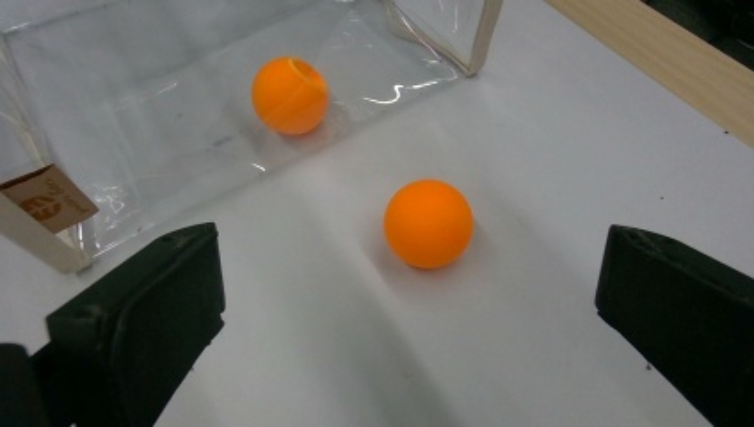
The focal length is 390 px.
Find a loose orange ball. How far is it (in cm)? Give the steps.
Pixel: (429, 223)
Edge pixels: (396, 192), (459, 255)
Span in the image = sqrt((459 - 396)**2 + (255 - 192)**2) = 89 px
True span ~ 3.9 cm
Depth = focal length * true span / span in the image = 390 * 3.9 / 89 = 17.1 cm
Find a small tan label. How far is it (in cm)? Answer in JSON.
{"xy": [48, 203], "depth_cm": 14.6}
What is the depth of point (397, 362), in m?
0.167
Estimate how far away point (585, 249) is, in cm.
19.2
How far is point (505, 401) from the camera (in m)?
0.160
